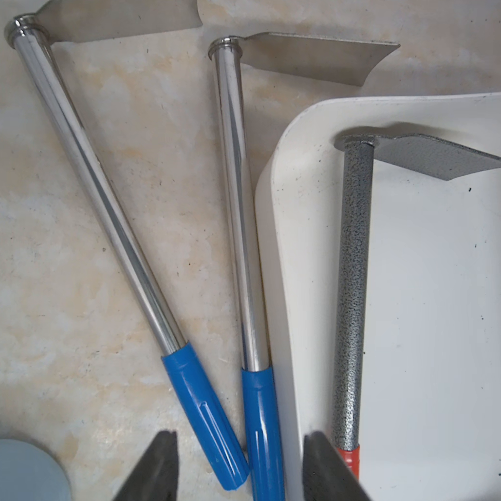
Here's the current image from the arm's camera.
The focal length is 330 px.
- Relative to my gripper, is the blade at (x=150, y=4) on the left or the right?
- Left, as far as I can tell.
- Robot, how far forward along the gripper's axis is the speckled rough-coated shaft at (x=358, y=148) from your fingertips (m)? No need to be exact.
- The speckled rough-coated shaft at (x=358, y=148): 0.19 metres.
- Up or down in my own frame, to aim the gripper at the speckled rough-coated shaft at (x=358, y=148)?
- Move up.
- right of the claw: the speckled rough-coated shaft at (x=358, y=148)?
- Yes.
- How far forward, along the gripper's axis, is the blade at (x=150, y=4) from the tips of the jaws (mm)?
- Around 220 millimetres to go.
